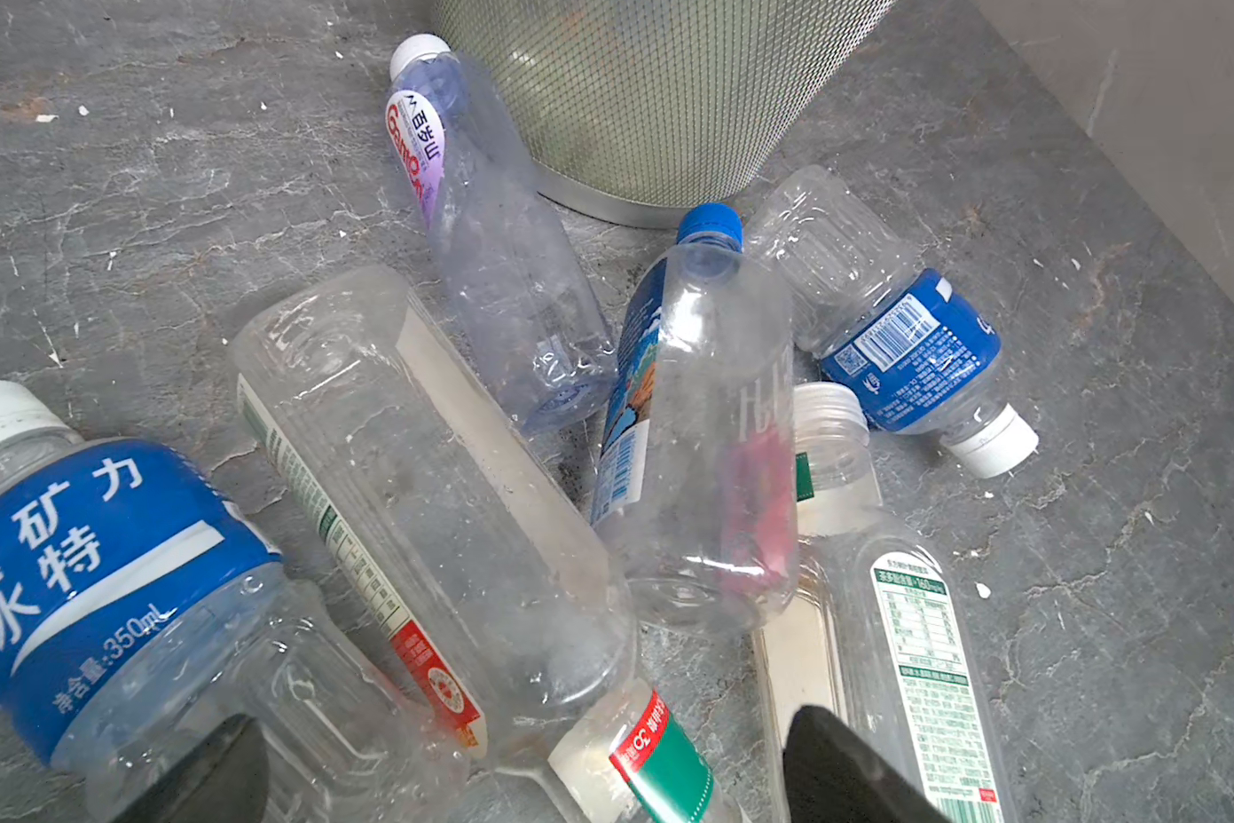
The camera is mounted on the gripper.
**Question:** between the purple-labelled bottle at (x=480, y=230) and the red-and-green-banded bottle at (x=656, y=792) which is further from camera
Reply in plain English.
**Answer:** That's the purple-labelled bottle.

**Question:** What does the purple-labelled bottle at (x=480, y=230) measure across? Reply in plain English.
**Answer:** About 5.1 cm across.

**Question:** how big is the purple-labelled bottle at (x=480, y=230) lengthwise
Reply in plain English.
**Answer:** Roughly 18.3 cm.

**Question:** Q: distance between the white-capped bottle at (x=94, y=570) and the red-and-green-banded bottle at (x=656, y=792)? Reply in plain English.
**Answer:** Roughly 14.5 cm in a straight line.

**Question:** Give me the depth of the white-capped bottle at (x=94, y=570). Reply in plain English.
**Answer:** Roughly 12.9 cm from the viewpoint.

